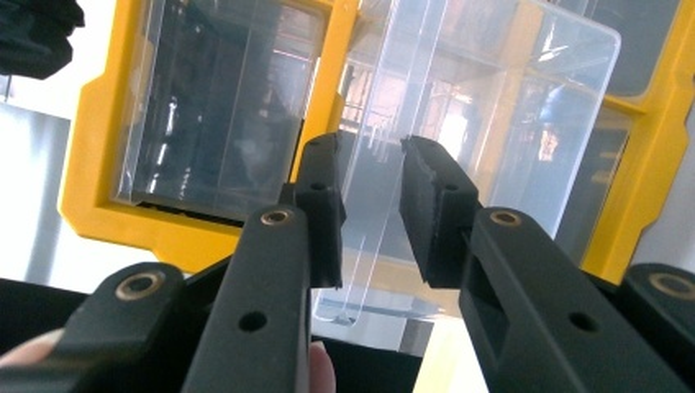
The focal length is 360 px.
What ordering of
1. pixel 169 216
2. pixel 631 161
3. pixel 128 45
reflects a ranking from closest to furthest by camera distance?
pixel 128 45, pixel 169 216, pixel 631 161

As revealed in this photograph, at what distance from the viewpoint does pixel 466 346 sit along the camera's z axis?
0.37 metres

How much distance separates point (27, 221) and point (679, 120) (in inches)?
99.04

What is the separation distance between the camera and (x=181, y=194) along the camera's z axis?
7.16 inches

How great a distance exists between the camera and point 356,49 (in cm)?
17.5

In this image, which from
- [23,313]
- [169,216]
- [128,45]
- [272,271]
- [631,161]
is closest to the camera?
[272,271]

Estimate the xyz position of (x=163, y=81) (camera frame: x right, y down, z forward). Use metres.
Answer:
(-0.087, -0.055, 0.169)

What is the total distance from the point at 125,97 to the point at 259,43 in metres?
0.07

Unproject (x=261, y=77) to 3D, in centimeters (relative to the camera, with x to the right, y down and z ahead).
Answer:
(-4.3, -6.0, 17.9)

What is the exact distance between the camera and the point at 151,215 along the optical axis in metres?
0.17

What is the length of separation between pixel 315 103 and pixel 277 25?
44 millimetres

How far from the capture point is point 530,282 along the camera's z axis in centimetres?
6.1

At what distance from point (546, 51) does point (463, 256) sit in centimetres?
10.7

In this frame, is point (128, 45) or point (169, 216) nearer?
point (128, 45)

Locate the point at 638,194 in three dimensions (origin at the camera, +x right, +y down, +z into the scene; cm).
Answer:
(16.9, -0.1, 20.3)

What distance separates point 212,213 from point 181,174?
25 millimetres

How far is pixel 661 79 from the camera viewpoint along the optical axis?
0.20 m

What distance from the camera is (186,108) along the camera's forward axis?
0.18m

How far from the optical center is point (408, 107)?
5.18 inches

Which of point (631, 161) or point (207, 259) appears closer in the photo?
point (207, 259)

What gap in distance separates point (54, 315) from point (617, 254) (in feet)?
4.62

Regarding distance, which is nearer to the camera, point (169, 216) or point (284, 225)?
point (284, 225)

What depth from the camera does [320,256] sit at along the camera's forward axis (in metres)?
0.09
